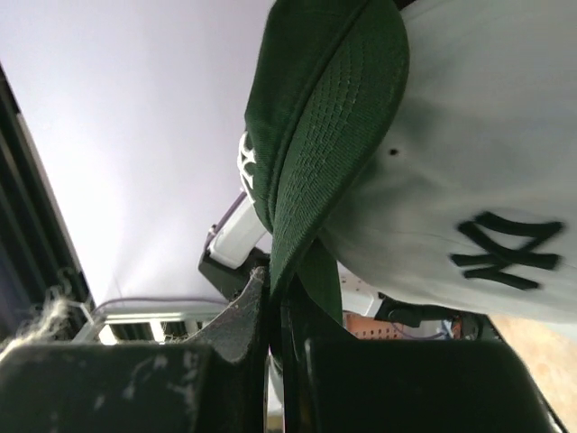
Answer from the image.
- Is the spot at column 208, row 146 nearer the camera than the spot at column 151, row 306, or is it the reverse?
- The spot at column 208, row 146
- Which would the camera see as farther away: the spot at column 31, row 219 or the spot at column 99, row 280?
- The spot at column 31, row 219
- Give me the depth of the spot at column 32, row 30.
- 73.8 centimetres
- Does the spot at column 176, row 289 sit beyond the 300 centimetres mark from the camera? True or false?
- False
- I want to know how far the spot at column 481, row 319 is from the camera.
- 53.4 centimetres
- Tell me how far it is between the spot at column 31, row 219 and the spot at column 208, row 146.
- 199.0 centimetres
